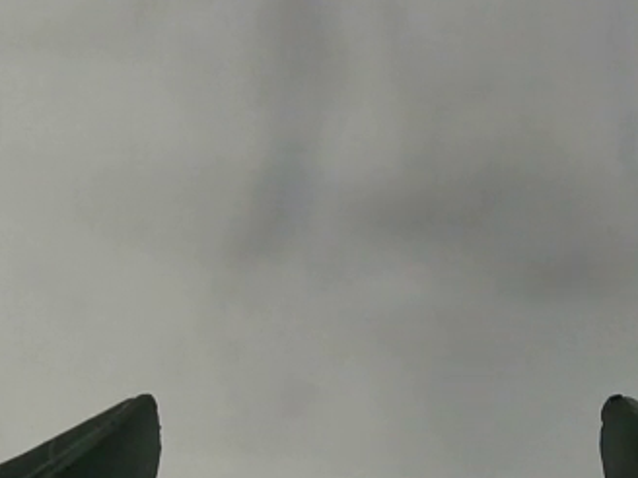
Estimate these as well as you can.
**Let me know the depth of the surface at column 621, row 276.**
Approximately 192 millimetres.

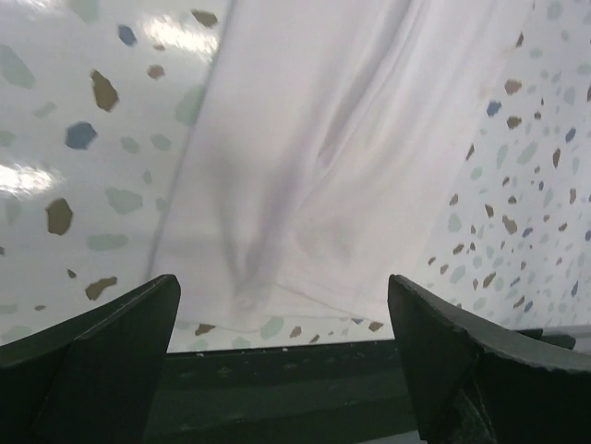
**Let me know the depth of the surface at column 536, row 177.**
Approximately 353 millimetres.

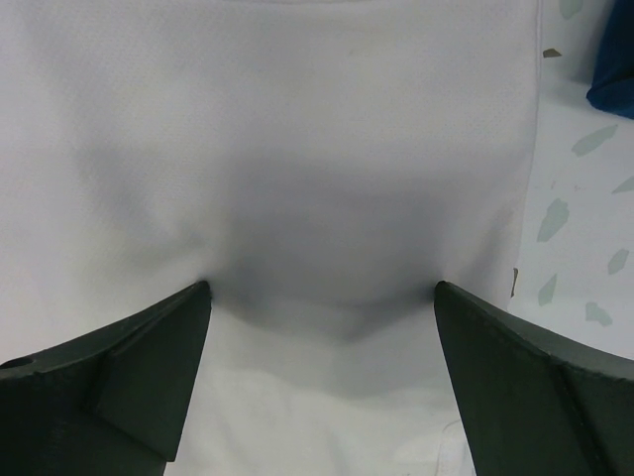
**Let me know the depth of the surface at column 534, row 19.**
Approximately 114 millimetres.

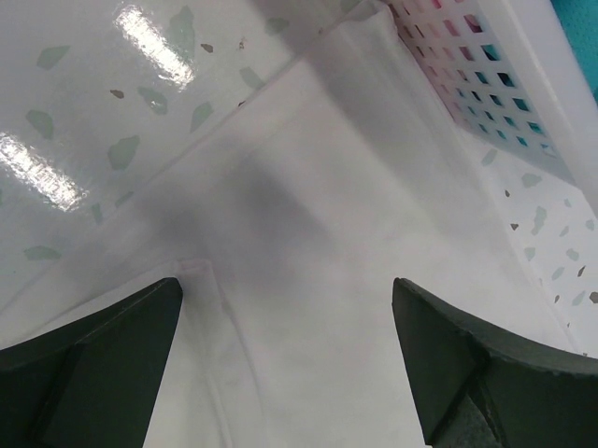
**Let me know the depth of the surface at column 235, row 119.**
Approximately 165 millimetres.

